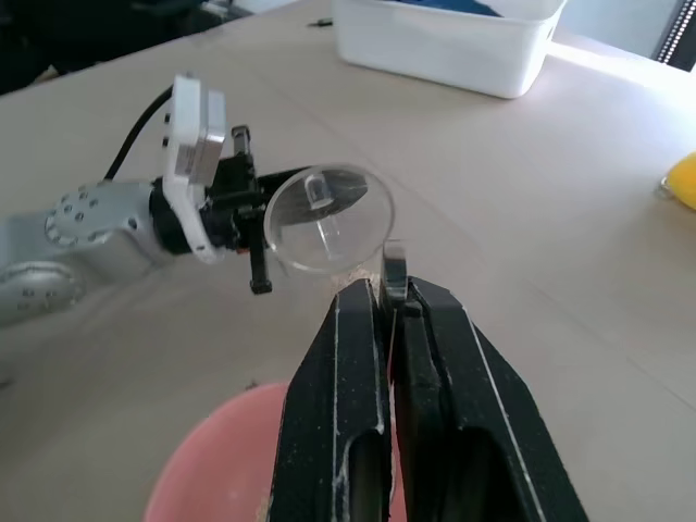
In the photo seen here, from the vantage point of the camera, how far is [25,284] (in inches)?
9.35

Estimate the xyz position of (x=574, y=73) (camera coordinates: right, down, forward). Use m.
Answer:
(0.279, -0.225, 0.519)

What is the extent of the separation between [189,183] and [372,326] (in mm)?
179

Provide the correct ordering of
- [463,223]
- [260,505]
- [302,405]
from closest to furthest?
[302,405]
[260,505]
[463,223]

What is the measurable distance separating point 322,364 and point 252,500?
0.650 feet

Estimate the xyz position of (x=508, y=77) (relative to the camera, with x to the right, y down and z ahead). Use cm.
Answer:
(17.5, -19.4, 45.8)

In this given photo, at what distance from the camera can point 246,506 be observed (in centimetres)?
22.3

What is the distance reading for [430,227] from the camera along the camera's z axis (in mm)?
355

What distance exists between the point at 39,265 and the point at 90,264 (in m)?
0.025

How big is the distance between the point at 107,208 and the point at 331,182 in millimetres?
131

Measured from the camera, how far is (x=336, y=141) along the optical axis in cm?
44.7

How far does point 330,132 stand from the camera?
459mm

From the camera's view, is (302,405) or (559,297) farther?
(559,297)

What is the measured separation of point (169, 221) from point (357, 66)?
0.394 m

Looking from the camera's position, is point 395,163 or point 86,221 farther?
point 395,163

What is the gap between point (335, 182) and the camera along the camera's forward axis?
0.747 ft

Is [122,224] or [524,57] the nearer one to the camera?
[122,224]

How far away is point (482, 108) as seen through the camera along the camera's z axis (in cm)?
47.9

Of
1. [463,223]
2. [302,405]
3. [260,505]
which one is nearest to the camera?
[302,405]

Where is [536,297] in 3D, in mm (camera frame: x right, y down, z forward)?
(136, 27, 304)

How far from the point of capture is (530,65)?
1.473ft

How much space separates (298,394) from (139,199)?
22.3 centimetres

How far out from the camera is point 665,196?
0.364 metres
